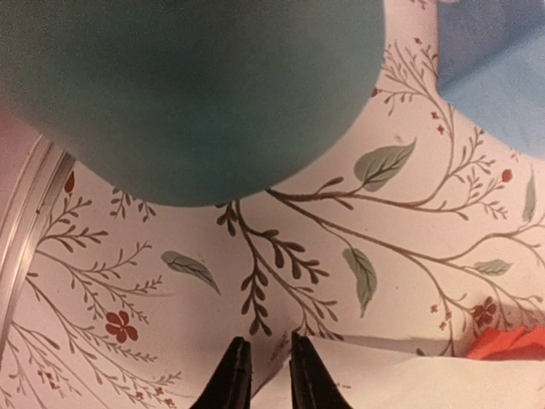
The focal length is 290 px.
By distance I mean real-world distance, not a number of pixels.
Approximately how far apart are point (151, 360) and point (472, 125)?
0.577 feet

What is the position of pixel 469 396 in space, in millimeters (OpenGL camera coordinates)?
(99, -97, -97)

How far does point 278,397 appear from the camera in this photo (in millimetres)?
97

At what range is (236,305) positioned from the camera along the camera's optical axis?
0.331 feet

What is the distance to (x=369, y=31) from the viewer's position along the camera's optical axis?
111 millimetres

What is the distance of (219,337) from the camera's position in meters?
0.100

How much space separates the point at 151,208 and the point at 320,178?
6.4 centimetres

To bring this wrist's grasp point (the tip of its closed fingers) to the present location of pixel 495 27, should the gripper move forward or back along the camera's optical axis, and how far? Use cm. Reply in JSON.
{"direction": "back", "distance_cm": 1.9}

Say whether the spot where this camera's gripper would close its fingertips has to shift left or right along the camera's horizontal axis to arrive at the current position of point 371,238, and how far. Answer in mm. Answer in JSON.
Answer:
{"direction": "right", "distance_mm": 39}

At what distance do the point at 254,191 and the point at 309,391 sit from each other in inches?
2.70

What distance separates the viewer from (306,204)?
0.105 metres

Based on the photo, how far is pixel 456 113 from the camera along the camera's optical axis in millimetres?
113

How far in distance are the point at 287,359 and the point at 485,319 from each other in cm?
10.6

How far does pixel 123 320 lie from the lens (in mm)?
97

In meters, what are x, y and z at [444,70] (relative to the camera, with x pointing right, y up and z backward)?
(0.080, 0.060, -0.107)

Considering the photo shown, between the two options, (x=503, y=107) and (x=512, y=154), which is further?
(x=512, y=154)

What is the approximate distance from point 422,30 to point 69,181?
179 mm

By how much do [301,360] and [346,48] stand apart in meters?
0.117

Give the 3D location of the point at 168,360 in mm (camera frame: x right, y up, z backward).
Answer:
(-40, -62, -97)

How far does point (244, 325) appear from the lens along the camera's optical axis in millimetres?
101

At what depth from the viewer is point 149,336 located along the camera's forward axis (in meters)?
0.098

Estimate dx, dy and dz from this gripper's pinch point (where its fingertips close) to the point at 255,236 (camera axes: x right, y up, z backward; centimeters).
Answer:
(-0.5, 3.9, -1.0)

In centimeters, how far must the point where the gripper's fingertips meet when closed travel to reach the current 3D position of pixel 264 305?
1.6

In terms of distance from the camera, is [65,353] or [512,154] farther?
[512,154]

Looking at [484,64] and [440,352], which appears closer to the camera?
[484,64]
